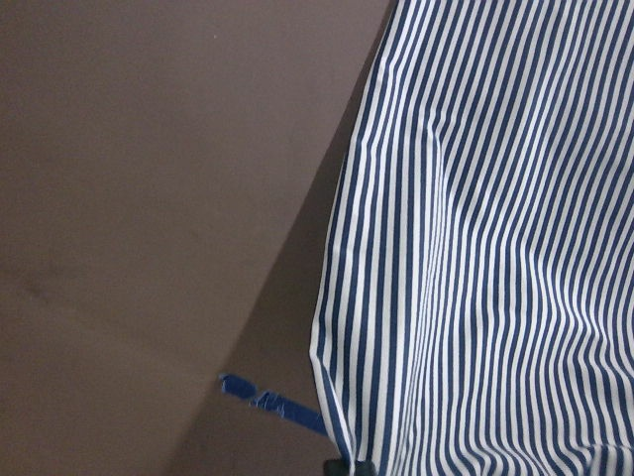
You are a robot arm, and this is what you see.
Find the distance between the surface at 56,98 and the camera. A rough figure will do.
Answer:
~9 inches.
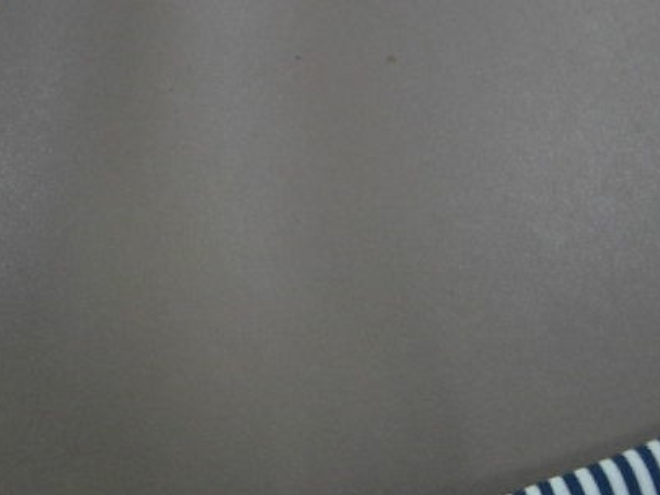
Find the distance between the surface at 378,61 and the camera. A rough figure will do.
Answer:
~9 inches.
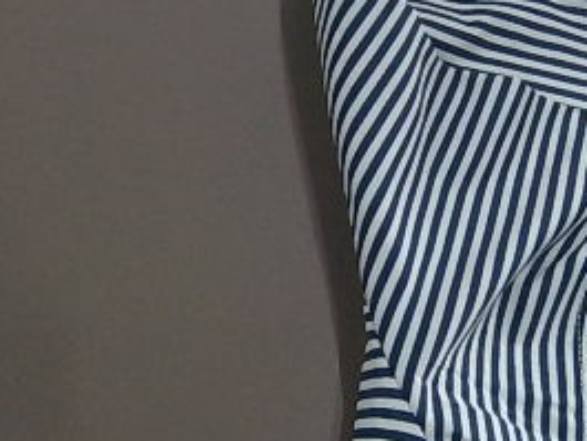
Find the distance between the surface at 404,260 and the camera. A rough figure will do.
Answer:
~13 inches.
